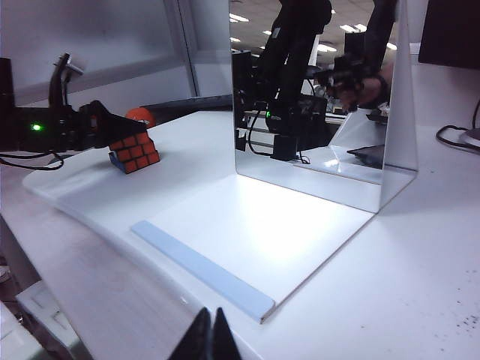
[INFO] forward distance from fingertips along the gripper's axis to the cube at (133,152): 38.4 centimeters
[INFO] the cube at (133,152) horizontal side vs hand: Left
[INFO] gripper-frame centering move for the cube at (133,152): Left: 16.2 centimeters and down: 14.9 centimeters
